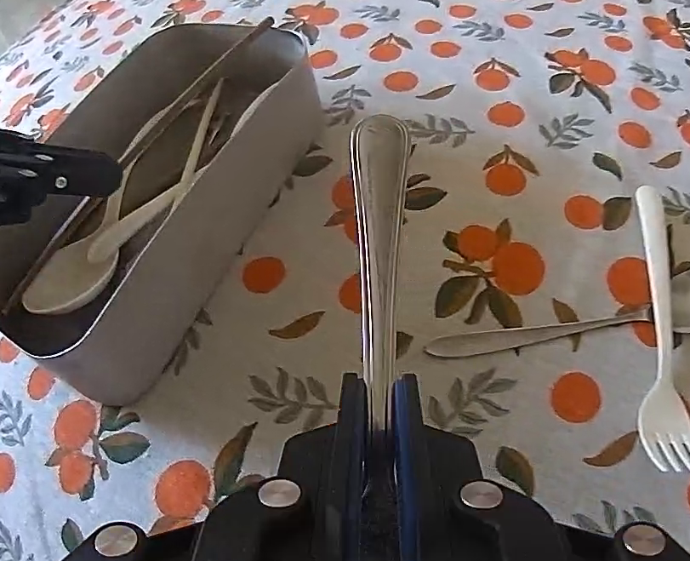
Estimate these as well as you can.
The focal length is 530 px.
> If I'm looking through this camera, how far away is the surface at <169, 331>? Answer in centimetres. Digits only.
22
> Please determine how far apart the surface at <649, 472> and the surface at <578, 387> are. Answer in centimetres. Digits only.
5
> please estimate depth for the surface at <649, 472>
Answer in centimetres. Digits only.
17
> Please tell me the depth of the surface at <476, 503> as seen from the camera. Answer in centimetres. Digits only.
8
